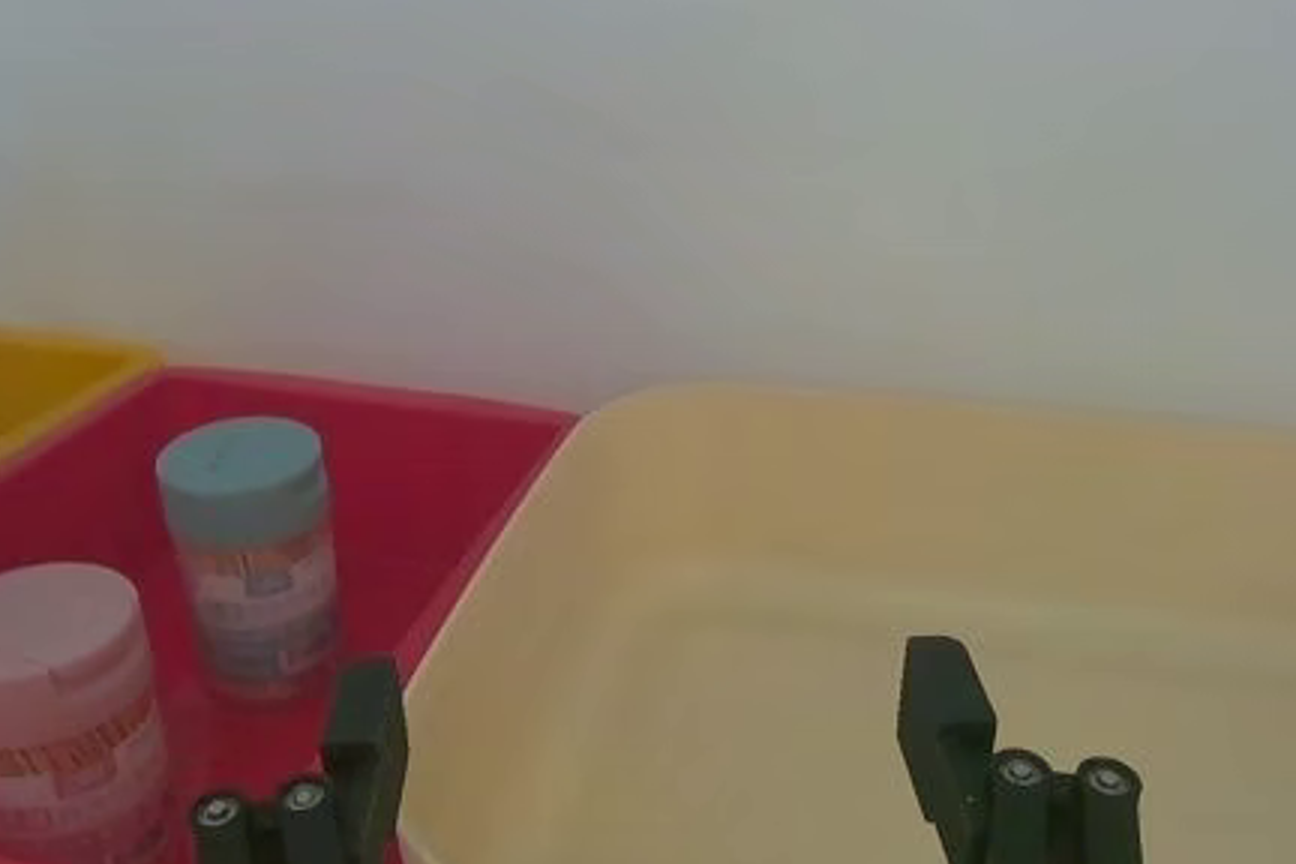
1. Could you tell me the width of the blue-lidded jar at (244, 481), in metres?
about 0.044 m
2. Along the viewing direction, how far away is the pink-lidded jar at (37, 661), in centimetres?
about 26.7 cm
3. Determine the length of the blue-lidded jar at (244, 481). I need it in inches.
about 3.5 in
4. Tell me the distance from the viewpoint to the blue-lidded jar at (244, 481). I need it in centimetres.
about 34.4 cm
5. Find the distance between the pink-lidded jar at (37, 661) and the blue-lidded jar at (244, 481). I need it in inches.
about 3.6 in
